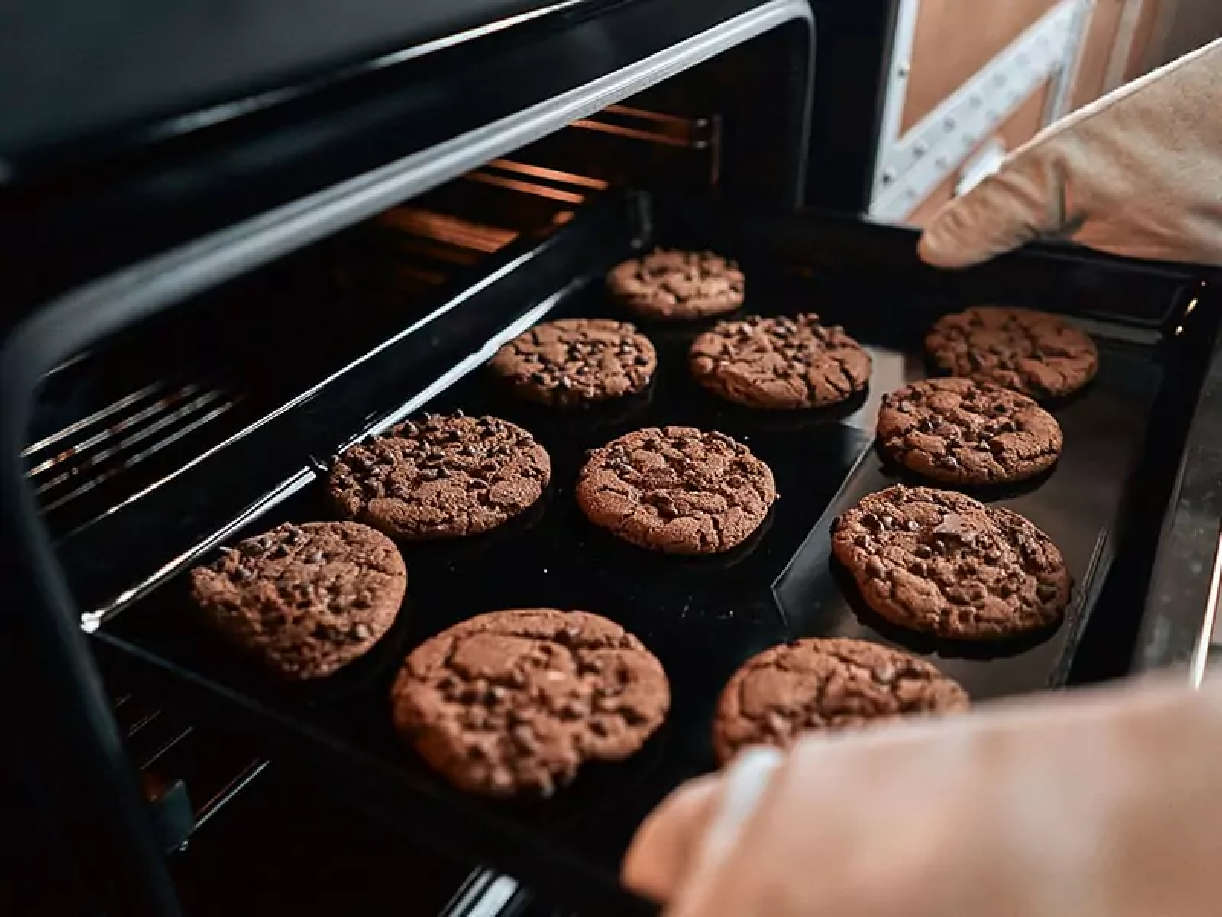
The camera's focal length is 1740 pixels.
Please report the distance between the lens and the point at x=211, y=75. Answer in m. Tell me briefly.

Close to 0.447 meters.

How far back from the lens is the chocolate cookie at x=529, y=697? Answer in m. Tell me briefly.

Looks like 0.526 meters.

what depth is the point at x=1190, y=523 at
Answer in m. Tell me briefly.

Around 0.574 meters.

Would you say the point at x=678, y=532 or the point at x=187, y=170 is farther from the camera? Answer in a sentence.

The point at x=678, y=532 is further.

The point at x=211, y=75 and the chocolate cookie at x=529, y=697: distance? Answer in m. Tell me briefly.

About 0.204 meters, straight-line.

